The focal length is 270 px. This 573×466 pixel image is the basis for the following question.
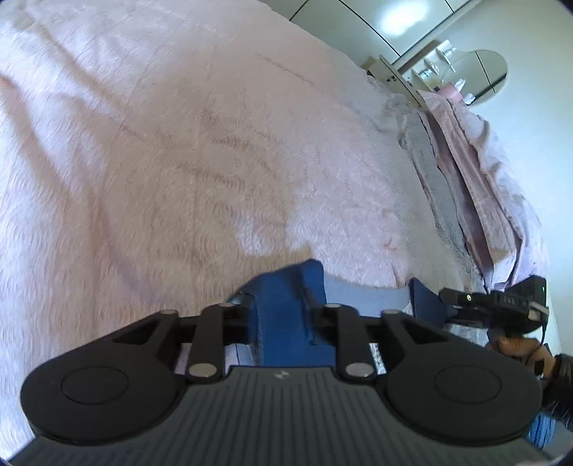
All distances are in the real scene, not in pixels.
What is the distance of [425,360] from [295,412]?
0.126 ft

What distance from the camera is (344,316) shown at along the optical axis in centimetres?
9.6

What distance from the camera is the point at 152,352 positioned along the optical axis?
0.066m

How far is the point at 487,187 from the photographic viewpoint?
0.603 meters

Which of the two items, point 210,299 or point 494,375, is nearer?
point 494,375

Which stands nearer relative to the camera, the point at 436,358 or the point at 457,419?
the point at 457,419

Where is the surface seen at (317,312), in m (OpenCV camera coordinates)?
(0.014, 0.032, 0.110)

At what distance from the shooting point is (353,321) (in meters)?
0.091

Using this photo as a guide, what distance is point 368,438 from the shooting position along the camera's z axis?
1.59 inches

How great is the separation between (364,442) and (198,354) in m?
0.051

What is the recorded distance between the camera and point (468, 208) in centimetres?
61.7

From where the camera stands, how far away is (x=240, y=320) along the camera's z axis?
0.336 feet

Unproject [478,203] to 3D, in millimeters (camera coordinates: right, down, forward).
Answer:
(545, -97, 598)

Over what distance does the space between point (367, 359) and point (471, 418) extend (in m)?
0.035

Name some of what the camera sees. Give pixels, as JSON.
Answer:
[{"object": "pink fluffy bedspread", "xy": [179, 161]}, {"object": "round mirror", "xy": [479, 72]}, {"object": "dark blue garment", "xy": [286, 287]}]

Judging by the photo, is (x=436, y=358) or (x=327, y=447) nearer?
(x=327, y=447)

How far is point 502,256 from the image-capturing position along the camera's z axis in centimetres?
52.8

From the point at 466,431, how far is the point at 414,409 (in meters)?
0.014
